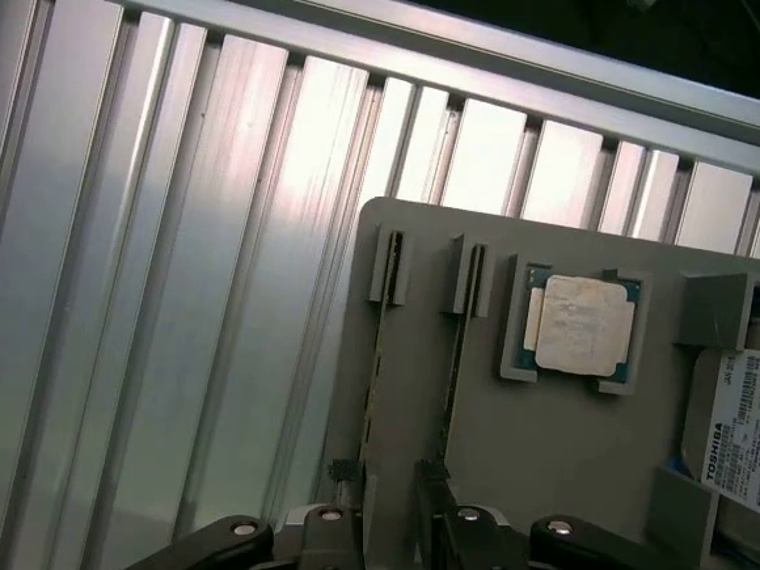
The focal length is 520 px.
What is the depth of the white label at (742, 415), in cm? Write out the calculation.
Actual size ≈ 6.1 cm
Edge pixels: (742, 353), (742, 503)
Apparent size = 503 − 353 = 150 px
Depth = focal length × actual size ÷ apparent size = 520 × 6.1 ÷ 150 = 21.1 cm
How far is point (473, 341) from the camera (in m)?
0.244
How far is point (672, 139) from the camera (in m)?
0.255
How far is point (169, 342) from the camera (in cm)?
24.8
